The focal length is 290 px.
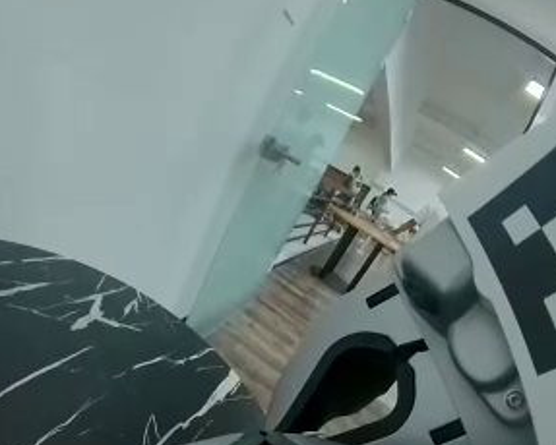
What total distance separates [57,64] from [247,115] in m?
0.61

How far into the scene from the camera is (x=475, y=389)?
2.92 inches

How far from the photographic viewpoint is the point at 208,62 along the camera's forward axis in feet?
2.33

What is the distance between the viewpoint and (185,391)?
0.31 metres

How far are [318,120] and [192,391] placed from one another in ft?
3.73

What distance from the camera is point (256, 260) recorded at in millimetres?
1473

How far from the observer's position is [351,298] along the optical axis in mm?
136

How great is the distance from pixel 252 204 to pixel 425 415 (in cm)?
105.1

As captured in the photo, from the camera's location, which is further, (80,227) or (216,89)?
(216,89)

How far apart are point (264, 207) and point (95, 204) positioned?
708 mm

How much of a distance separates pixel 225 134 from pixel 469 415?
3.066ft

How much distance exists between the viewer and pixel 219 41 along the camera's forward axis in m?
0.70

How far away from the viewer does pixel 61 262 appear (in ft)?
1.35

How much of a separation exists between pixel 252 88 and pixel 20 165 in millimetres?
689

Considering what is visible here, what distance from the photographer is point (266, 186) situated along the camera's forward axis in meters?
1.13

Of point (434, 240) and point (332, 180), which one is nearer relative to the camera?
point (434, 240)

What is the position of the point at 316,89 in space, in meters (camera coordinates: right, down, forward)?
(0.148, -0.510, 1.109)

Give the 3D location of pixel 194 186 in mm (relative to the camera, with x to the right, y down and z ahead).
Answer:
(-256, -116, 899)

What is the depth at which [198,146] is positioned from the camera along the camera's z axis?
0.83 metres

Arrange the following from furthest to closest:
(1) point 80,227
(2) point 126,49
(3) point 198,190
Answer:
(3) point 198,190, (1) point 80,227, (2) point 126,49

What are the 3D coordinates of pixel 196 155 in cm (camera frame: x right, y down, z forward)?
(-23.4, -20.0, 84.7)

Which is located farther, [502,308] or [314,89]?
[314,89]

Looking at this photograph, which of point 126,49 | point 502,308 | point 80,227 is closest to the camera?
point 502,308
